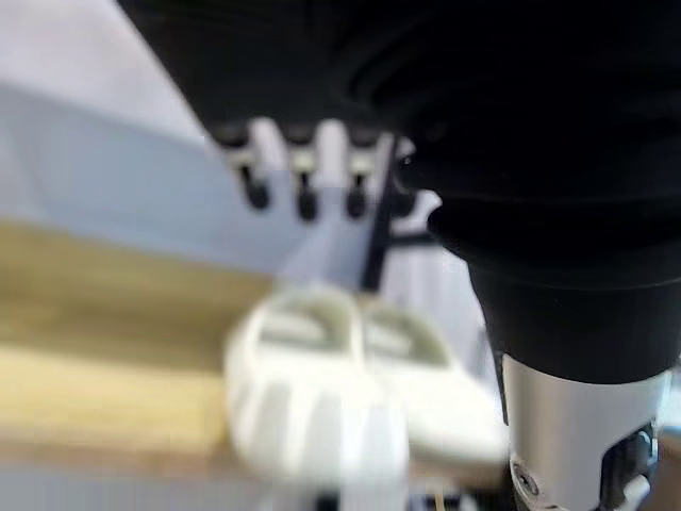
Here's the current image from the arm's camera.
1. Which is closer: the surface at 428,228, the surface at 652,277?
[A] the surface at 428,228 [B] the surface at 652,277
[B]
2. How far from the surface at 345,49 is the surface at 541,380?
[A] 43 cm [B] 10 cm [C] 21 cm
[B]
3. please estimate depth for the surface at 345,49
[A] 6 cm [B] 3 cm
[A]
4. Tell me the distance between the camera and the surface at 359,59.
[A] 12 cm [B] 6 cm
[B]
